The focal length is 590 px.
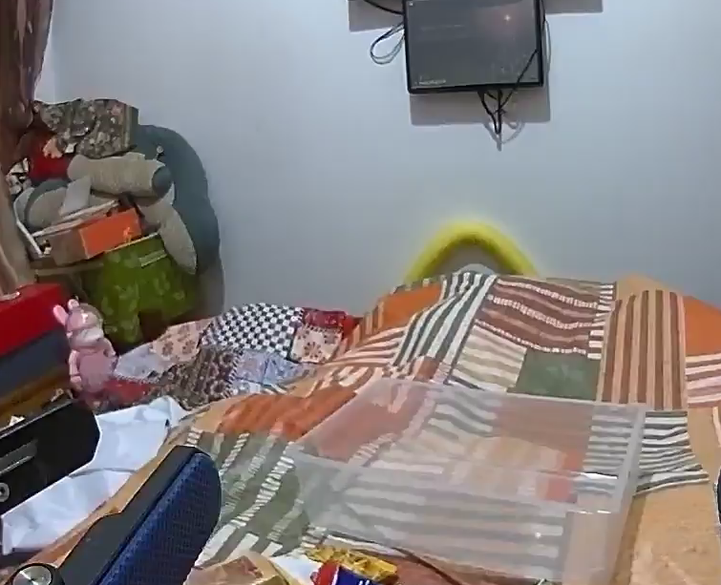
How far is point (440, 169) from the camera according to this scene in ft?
5.710

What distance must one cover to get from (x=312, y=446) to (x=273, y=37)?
163.5 centimetres

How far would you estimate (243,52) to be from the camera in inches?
72.26

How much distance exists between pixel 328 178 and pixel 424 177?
0.311 meters

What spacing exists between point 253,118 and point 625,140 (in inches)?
46.26

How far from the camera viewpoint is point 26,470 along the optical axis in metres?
0.126

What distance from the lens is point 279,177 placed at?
6.290ft

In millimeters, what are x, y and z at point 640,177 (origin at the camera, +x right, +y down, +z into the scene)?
(797, -336, 1548)

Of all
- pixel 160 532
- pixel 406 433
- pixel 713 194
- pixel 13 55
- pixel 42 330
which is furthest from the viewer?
pixel 13 55

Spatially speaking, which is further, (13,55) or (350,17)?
(13,55)

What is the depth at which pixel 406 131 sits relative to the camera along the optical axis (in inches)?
68.50

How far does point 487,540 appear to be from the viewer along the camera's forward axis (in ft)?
1.236

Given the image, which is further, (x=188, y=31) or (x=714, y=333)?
(x=188, y=31)

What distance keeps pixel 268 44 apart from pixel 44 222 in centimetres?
93.1

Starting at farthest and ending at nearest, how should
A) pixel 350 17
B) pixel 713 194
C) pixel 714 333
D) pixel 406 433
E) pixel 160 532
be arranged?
pixel 350 17 → pixel 713 194 → pixel 714 333 → pixel 406 433 → pixel 160 532

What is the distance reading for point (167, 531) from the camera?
93mm

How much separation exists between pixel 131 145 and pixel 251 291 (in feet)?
2.232

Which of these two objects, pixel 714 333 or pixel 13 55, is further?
pixel 13 55

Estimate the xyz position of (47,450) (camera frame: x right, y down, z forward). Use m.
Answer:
(-0.084, 0.040, 0.136)

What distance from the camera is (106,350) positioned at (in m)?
1.242

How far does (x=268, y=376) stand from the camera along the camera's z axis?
1.237m

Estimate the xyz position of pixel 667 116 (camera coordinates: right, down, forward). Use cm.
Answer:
(85.5, -51.0, 146.8)

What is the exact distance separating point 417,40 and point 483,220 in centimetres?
57.4
